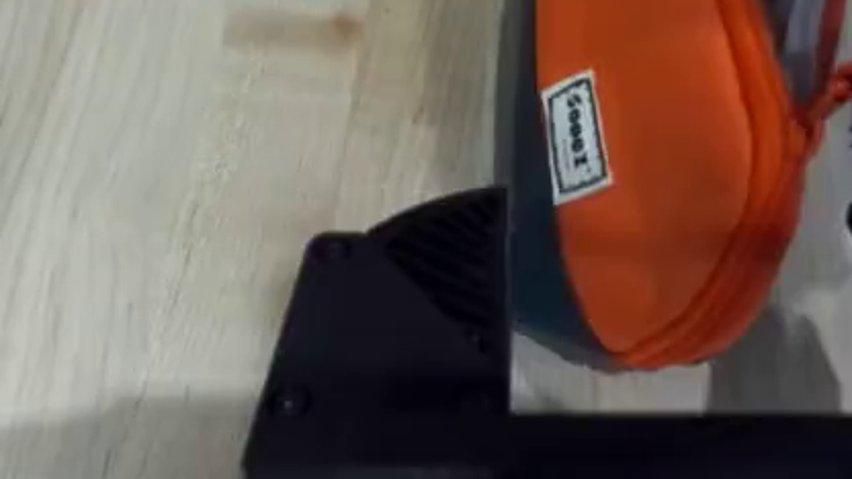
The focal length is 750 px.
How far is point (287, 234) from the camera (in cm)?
23.6
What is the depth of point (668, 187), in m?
0.19
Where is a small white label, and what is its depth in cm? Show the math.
Pixel: (578, 156)
Edges: (564, 80), (584, 195)
Size in the image = √((584 − 564)² + (195 − 80)²) = 117 px
True size ≈ 3.6 cm
Distance from the camera = focal length × true size ÷ size in the image = 750 × 3.6 ÷ 117 = 23.1 cm
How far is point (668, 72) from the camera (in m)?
0.19
